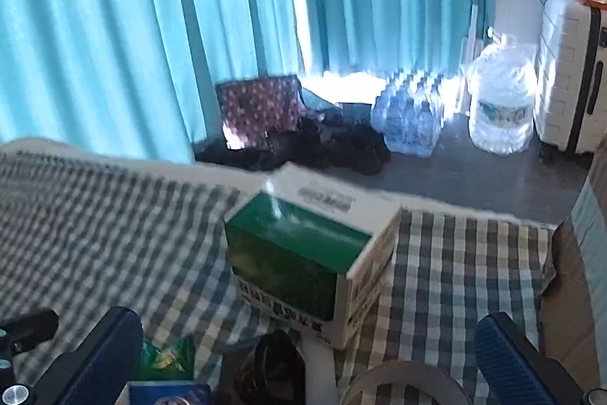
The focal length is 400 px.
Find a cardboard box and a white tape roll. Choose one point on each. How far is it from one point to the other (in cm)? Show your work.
Cardboard box: pixel (312, 241), depth ≈ 22.9 cm
White tape roll: pixel (413, 373), depth ≈ 23.5 cm
Gap in the image plane ≈ 11.0 cm
Depth gap = 23.5 − 22.9 = 0.6 cm
Straight-line distance = √(gap in the image plane² + depth gap²) = √(11.0² + 0.6²) = 11.0 cm
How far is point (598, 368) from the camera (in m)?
0.147
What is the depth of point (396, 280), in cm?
30.0
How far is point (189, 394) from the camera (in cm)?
20.4
